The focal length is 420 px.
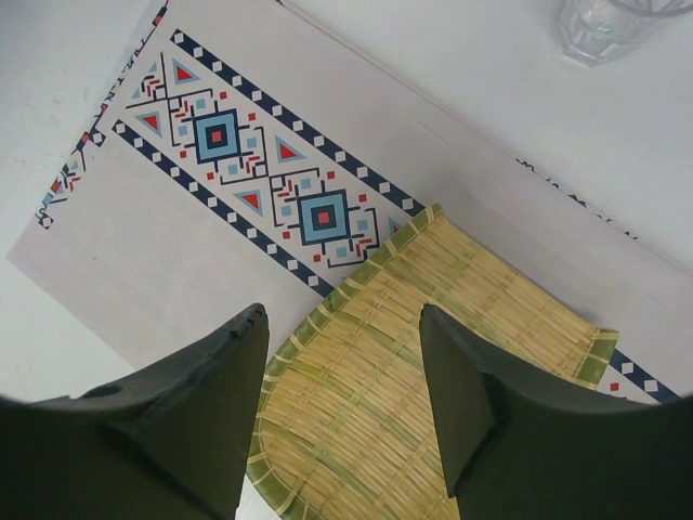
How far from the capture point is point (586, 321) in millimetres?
256

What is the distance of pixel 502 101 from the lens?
262 millimetres

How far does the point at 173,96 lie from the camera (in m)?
0.30

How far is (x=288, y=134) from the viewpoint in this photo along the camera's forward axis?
0.29m

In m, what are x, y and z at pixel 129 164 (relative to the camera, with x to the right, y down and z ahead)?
(-0.161, -0.073, 0.309)

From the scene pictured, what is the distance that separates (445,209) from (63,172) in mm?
287

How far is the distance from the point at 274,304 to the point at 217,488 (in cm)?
20.4

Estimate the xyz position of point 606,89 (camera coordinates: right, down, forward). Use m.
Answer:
(0.156, -0.104, 0.251)

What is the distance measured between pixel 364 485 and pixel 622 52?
30.4cm

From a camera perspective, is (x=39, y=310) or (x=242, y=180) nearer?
(x=242, y=180)

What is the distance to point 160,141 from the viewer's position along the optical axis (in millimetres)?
303

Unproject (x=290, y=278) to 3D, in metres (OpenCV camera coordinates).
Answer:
(-0.039, 0.011, 0.289)

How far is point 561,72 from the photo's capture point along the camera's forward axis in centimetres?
25.5

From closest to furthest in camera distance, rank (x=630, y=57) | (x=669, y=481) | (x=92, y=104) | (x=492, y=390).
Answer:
(x=669, y=481)
(x=492, y=390)
(x=630, y=57)
(x=92, y=104)

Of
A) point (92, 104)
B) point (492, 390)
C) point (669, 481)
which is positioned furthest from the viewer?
point (92, 104)

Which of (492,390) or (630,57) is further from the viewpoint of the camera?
(630,57)

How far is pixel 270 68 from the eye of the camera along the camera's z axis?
28.7 centimetres

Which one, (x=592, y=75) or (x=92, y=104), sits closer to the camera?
(x=592, y=75)

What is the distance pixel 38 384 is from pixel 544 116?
0.42 metres

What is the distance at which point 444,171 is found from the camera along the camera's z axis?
0.27 m

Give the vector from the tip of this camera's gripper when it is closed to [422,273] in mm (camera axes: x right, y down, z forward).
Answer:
(46, -11, 100)

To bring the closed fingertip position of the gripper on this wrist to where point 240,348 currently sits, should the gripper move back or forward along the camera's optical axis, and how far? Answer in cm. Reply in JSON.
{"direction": "back", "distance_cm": 4.1}

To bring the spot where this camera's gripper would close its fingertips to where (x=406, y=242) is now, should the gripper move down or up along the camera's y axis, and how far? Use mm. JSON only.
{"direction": "up", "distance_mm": 30}

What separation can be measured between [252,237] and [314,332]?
0.08 metres

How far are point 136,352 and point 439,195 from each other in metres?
0.25

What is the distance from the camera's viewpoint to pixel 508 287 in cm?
24.2

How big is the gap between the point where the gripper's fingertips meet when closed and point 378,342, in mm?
124
